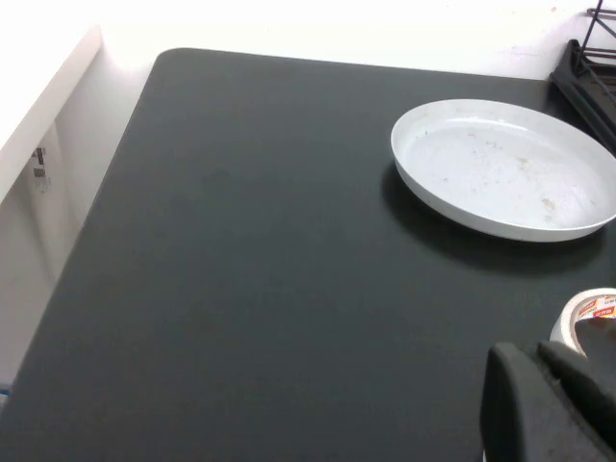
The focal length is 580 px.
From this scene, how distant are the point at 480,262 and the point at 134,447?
0.252 m

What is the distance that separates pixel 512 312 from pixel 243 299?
169 millimetres

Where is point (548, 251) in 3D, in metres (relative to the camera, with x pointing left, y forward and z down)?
(-0.175, 0.421, 0.009)

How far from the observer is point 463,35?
0.644 metres

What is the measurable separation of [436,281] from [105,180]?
0.254 m

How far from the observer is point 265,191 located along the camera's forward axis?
44.5 cm

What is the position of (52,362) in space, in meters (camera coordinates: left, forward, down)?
(0.132, 0.306, 0.065)

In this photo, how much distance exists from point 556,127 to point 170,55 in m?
0.391

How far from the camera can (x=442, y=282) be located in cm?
38.4

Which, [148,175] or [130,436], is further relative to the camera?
[148,175]

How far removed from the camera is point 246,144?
1.622ft

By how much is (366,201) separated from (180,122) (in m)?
0.185

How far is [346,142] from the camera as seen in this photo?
512mm

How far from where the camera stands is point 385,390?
313mm

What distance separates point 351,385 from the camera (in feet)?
1.027

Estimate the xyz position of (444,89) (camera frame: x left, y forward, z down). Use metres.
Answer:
(-0.148, 0.619, -0.159)

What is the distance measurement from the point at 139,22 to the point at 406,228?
0.390 m

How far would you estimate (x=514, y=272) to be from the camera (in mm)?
399

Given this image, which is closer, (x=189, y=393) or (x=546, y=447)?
(x=546, y=447)

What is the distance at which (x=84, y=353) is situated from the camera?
0.313 meters

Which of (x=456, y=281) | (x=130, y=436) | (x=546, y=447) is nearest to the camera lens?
(x=546, y=447)

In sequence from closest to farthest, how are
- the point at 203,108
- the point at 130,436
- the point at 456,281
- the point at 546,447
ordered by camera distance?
1. the point at 546,447
2. the point at 130,436
3. the point at 456,281
4. the point at 203,108

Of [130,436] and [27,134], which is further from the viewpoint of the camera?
[27,134]
